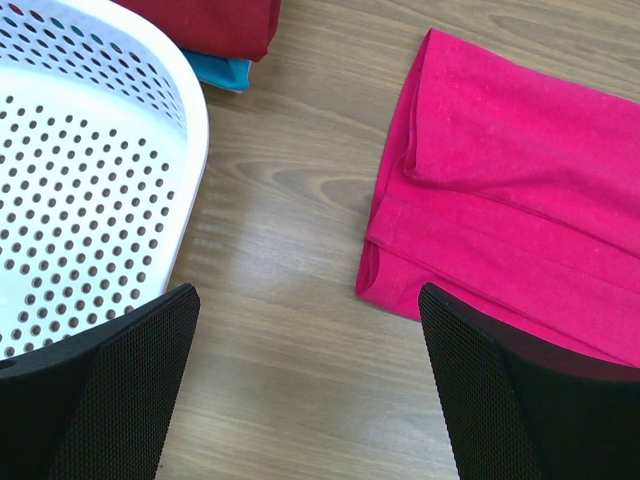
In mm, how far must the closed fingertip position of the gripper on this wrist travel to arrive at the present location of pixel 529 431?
91

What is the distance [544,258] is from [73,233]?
33.7 cm

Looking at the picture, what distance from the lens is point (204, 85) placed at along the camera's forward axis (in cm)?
28.8

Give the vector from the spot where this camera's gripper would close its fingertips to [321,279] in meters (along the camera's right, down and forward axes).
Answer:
(0.005, 0.008, 0.131)

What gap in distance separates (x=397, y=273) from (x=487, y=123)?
13.3cm

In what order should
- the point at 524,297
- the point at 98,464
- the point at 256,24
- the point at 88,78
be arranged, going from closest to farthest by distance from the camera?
the point at 98,464 < the point at 256,24 < the point at 88,78 < the point at 524,297

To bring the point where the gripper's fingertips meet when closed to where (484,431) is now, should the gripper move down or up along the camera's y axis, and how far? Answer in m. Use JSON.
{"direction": "down", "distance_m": 0.028}

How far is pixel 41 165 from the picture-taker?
0.880 ft

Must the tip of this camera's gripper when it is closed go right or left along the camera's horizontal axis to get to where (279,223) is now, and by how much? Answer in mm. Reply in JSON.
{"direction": "left", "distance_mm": 25}

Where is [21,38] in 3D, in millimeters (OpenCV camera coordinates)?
(-185, -127, 238)

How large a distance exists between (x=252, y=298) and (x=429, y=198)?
14.8 centimetres

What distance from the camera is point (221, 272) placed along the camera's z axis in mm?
276

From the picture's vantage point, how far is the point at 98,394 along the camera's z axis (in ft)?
0.277

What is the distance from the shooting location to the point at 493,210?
0.964ft

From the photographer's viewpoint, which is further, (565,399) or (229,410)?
(229,410)

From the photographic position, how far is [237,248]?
0.278m

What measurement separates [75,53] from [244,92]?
4.22 inches

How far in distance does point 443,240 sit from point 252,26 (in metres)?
0.185

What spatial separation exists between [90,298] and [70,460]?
21.5 centimetres

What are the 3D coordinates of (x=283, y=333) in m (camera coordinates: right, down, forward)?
(-0.028, 0.062, 0.275)

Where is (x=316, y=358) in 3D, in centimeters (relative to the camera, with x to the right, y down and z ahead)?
(-0.5, 7.9, 27.5)

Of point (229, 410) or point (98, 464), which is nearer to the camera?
point (98, 464)

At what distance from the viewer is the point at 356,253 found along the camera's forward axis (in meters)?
0.285

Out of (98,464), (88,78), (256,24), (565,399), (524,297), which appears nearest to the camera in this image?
(565,399)

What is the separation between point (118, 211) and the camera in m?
0.269

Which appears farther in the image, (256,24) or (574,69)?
(574,69)

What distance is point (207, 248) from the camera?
0.276m
